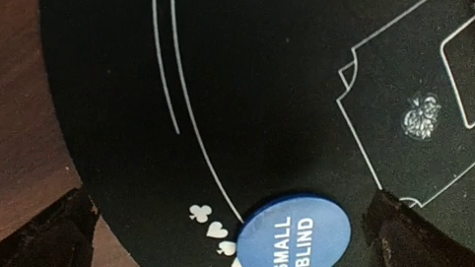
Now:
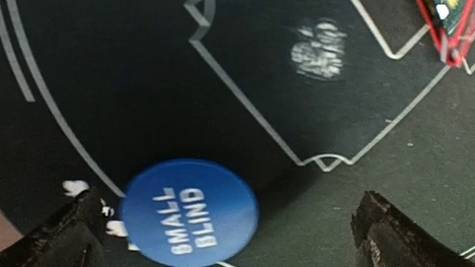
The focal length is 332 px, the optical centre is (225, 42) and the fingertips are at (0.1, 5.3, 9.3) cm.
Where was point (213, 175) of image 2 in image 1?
[325, 209]
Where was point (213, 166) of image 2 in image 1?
[327, 202]
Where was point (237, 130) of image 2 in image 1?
[351, 174]
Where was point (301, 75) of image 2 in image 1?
[405, 135]
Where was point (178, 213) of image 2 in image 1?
[288, 238]
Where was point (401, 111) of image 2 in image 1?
[465, 169]
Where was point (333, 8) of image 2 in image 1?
[437, 85]
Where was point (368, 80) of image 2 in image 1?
[448, 143]
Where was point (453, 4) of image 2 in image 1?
out of view
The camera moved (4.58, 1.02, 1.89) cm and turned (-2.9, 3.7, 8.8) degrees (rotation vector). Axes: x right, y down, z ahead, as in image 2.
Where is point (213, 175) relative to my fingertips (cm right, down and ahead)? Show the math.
Match in image 1: (325, 209)
Lens distortion: too large to triangulate
Estimated depth ~ 10.4 cm
Right of the camera ~ -0.4 cm
Down from the camera ~ 4.4 cm
From the fingertips = (right, down, depth) - fingertips = (-0.4, 4.4, 10.4) - (0.1, 5.3, 9.3) = (-0.5, -0.9, 1.1) cm
Would closing now pinch that exact spot? maybe
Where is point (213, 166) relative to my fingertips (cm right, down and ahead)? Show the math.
Match in image 1: (327, 202)
Lens distortion: too large to triangulate
Estimated depth ~ 10.4 cm
Right of the camera ~ -0.4 cm
Down from the camera ~ 4.1 cm
From the fingertips = (right, down, depth) - fingertips = (-0.4, 4.1, 10.4) - (0.1, 5.3, 9.3) = (-0.5, -1.2, 1.1) cm
Would closing now pinch that exact spot? maybe
